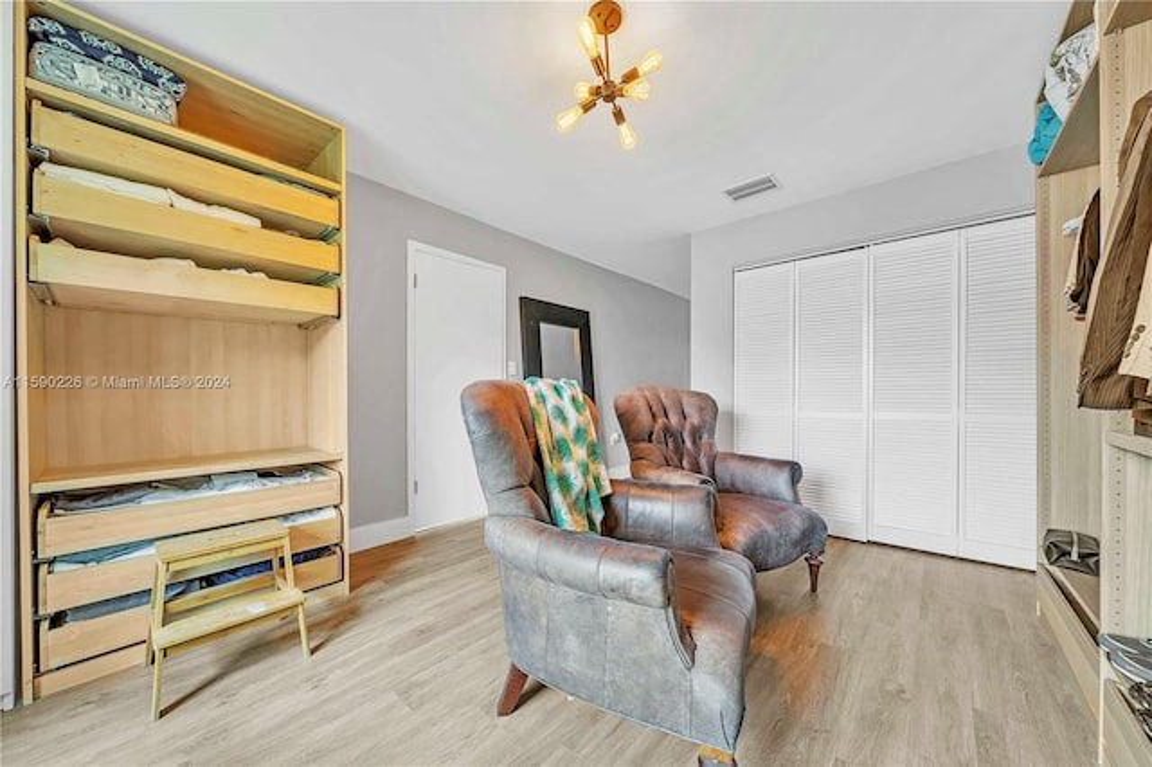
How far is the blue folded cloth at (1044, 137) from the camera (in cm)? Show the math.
Edges: (1053, 108), (1032, 164)
True size ≈ 23.1 cm
Size in the image = √((1053 - 1032)² + (164 - 108)²) = 60 px
Focal length ≈ 440 px
Distance from the camera = focal length · true size / size in the image = 440 · 23.1 / 60 = 169.4 cm
